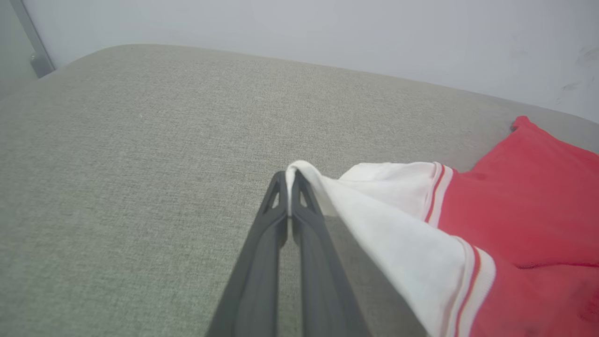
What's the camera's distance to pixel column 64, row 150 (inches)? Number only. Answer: 7.4
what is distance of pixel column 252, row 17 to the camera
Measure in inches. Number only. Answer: 20.9
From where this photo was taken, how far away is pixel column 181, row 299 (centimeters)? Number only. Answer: 13.1
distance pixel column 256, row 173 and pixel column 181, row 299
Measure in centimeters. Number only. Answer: 10.2
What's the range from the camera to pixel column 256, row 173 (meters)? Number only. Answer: 0.197
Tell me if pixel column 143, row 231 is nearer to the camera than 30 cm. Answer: yes
